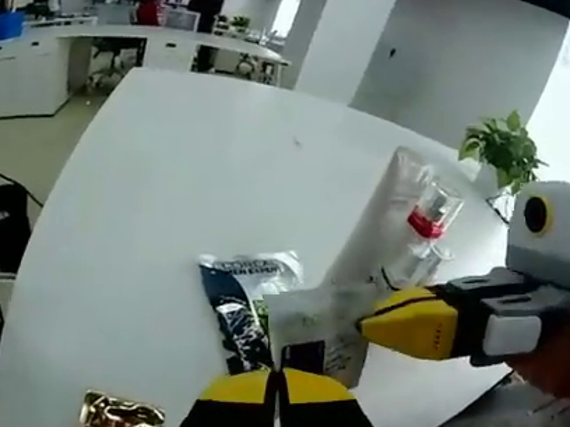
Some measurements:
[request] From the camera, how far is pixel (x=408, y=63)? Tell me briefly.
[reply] Depth: 286.9 cm.
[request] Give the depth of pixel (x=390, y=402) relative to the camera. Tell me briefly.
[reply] 23.0 cm or so.
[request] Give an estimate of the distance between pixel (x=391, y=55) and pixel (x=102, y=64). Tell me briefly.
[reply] About 347.3 cm, straight-line.
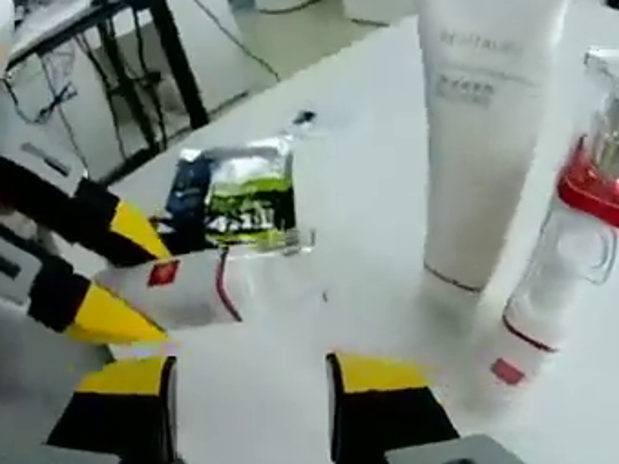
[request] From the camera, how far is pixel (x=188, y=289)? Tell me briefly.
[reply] Depth: 15.7 cm.
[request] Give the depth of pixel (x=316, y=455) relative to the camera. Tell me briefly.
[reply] 17.9 cm or so.
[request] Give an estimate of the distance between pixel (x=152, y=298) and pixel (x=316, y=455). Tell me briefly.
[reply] About 11.7 cm, straight-line.
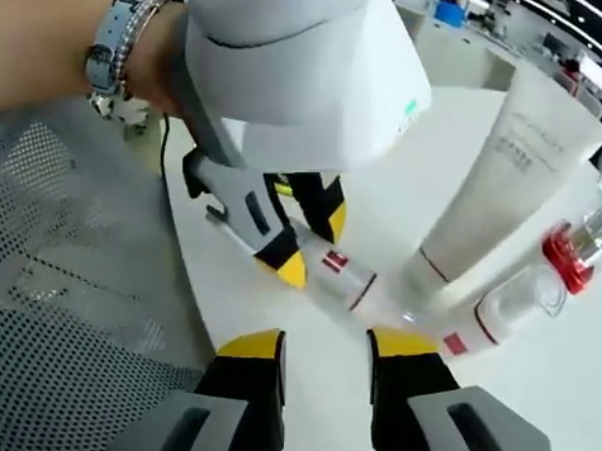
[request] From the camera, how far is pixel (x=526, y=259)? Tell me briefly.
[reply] Depth: 10.8 cm.
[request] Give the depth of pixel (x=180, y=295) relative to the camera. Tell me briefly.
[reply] 19.3 cm or so.
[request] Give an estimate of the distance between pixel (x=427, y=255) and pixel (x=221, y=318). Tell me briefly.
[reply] About 16.3 cm, straight-line.
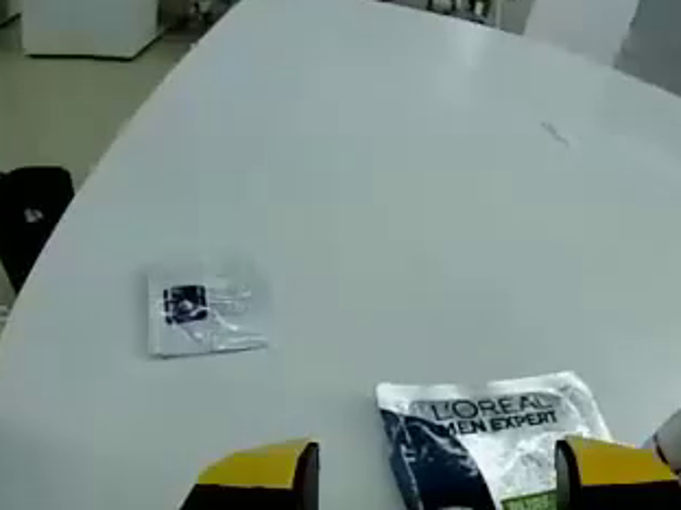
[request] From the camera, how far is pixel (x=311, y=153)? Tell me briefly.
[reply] Depth: 36.2 cm.
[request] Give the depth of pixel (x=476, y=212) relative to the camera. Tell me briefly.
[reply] 33.8 cm or so.
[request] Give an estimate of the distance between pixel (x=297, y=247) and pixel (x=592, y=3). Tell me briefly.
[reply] About 277.4 cm, straight-line.
